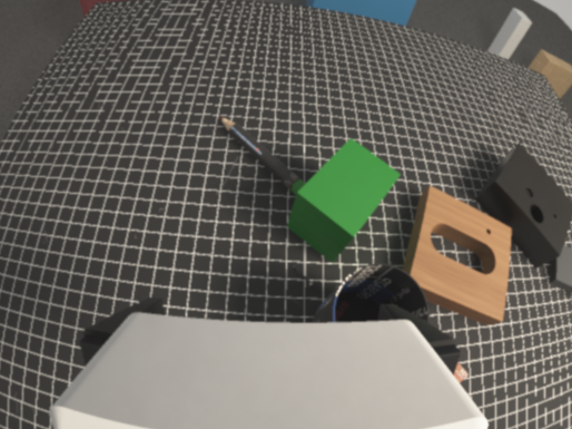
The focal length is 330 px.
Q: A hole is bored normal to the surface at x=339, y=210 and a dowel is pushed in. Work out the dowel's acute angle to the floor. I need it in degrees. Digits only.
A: 90
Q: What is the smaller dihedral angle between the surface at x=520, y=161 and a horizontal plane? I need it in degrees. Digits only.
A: 0
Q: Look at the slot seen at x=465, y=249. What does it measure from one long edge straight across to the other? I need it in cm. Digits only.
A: 4
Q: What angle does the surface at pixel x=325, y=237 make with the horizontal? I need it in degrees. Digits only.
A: 90
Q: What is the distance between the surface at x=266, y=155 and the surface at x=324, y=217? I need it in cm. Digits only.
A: 11
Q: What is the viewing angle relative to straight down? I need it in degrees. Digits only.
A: 28
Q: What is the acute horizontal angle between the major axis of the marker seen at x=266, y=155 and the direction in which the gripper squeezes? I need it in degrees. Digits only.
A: 44
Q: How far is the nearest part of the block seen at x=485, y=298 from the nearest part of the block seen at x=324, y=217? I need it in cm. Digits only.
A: 5
